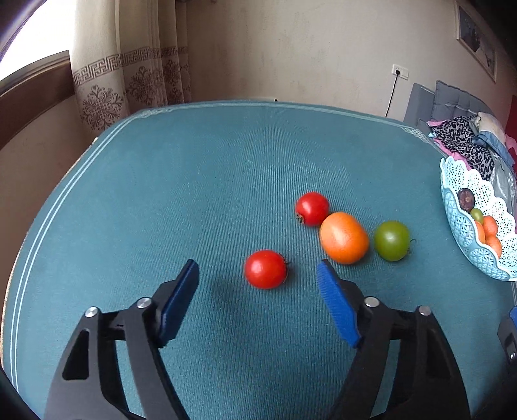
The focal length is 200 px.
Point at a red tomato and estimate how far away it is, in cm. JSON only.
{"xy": [266, 269], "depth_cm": 12.0}
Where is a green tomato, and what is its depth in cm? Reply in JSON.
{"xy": [392, 240], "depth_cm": 13.0}
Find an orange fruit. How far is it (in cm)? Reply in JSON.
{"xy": [343, 237], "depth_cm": 13.0}
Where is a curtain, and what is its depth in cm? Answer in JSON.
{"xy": [136, 74], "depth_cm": 44.9}
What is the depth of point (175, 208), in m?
0.17
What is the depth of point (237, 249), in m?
0.15
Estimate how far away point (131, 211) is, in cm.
16.8
